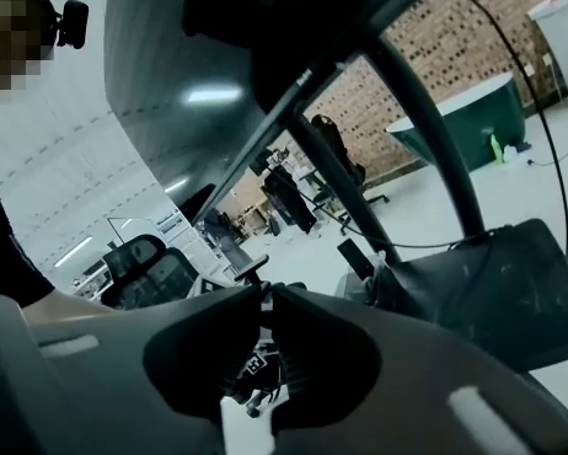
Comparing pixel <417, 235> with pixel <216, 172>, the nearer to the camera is pixel <216, 172>.
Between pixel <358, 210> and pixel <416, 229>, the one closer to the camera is pixel <358, 210>.
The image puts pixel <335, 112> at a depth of 2.18 m.
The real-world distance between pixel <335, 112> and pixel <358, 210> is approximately 2.36 m.
